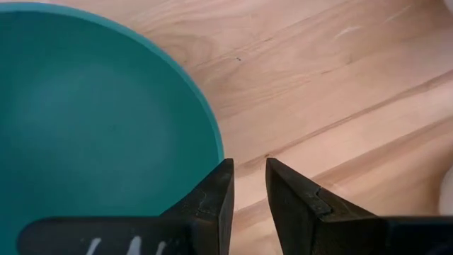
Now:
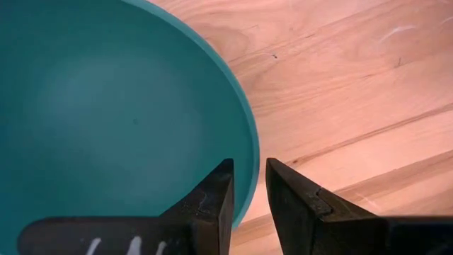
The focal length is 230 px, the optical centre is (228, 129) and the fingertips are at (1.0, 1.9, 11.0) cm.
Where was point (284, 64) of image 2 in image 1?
[248, 65]
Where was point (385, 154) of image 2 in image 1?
[349, 142]
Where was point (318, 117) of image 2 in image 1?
[286, 112]
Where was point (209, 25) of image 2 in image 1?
[175, 34]
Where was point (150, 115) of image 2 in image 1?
[126, 121]
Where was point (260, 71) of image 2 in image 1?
[227, 73]
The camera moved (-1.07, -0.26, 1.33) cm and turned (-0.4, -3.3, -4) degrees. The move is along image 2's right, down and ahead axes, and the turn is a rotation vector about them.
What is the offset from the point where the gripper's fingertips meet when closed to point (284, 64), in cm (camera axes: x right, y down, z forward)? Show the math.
Same point in image 1: (248, 65)
Lens distortion: small
With the camera's turn undone = (248, 65) rotated by (0.4, 3.3, 4) degrees = (266, 65)
Disparity in x = 266 - 284 = -18 px
Pixels from centre = 266 - 228 = 38 px
Depth = (focal length * move right - pixels from centre * move ahead) / disparity = (230 * (-1.07) - 38 * 1.33) / (-18) = (-246.1 - 50.54) / (-18) = -296.64 / (-18) = 16.5 cm
Right of the camera = (x - centre x) * depth / focal length = (284 - 228) * 16.5 / 230 = 4.0 cm
Down from the camera = (y - centre y) * depth / focal length = (64 - 129) * 16.5 / 230 = -4.7 cm
From the fingertips = (right, down, depth) - fingertips = (4.0, -4.7, 16.5) - (1.0, 1.9, 11.0) = (3.0, -6.6, 5.5) cm
If I closed now, would that point be between the fingertips? no
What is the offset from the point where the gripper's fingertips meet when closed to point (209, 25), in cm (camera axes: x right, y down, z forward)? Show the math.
Same point in image 1: (175, 34)
Lens distortion: small
With the camera's turn undone = (175, 34) rotated by (0.4, 3.3, 4) degrees = (195, 30)
Disparity in x = 195 - 209 = -14 px
Pixels from centre = 195 - 228 = -33 px
Depth = (focal length * move right - pixels from centre * move ahead) / disparity = (230 * (-1.07) - (-33) * 1.33) / (-14) = (-246.1 - (-43.89)) / (-14) = -202.21 / (-14) = 14.4 cm
Right of the camera = (x - centre x) * depth / focal length = (209 - 228) * 14.4 / 230 = -1.2 cm
Down from the camera = (y - centre y) * depth / focal length = (25 - 129) * 14.4 / 230 = -6.5 cm
From the fingertips = (right, down, depth) - fingertips = (-1.2, -6.5, 14.4) - (1.0, 1.9, 11.0) = (-2.2, -8.4, 3.4) cm
If I closed now, would that point be between the fingertips? no
